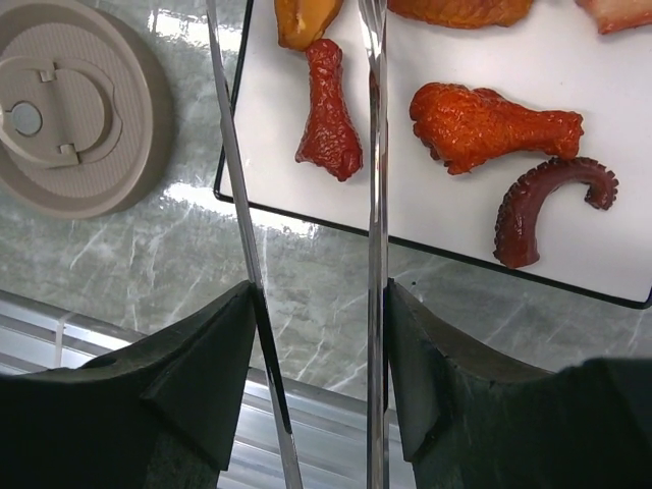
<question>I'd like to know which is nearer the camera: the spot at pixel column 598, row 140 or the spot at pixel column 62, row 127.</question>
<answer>the spot at pixel column 598, row 140</answer>
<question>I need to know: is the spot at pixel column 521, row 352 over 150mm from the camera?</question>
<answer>yes</answer>
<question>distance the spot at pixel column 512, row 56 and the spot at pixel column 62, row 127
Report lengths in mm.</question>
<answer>approximately 230mm</answer>
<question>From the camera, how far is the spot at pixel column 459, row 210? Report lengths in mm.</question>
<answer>approximately 194mm</answer>
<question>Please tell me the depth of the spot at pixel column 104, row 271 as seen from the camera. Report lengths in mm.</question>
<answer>approximately 250mm</answer>
